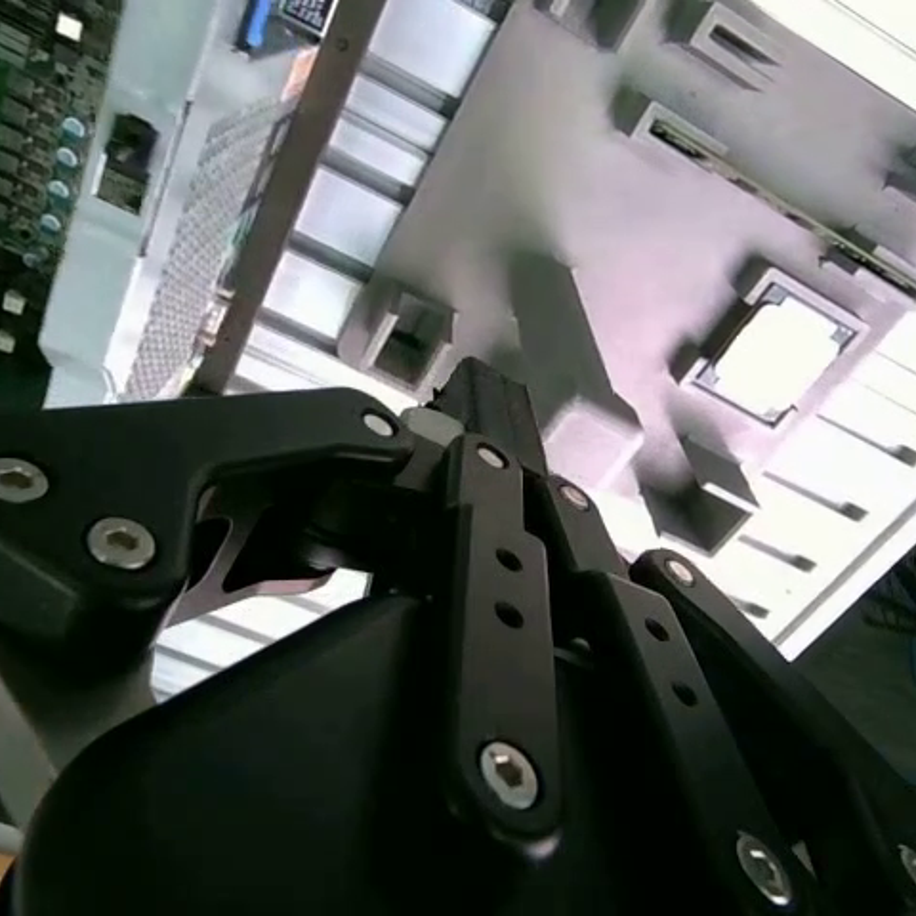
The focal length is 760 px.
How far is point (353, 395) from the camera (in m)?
0.123
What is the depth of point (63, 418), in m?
0.088
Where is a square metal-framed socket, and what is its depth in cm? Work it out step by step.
Position in the image: (781, 348)
Opposite edges: (740, 410), (818, 294)
Size in pixels = √((818 - 740)² + (410 - 294)²) = 140 px
True size ≈ 6.0 cm
Depth = focal length × true size / size in pixels = 760 × 6.0 / 140 = 32.6 cm
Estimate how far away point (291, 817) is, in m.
0.060
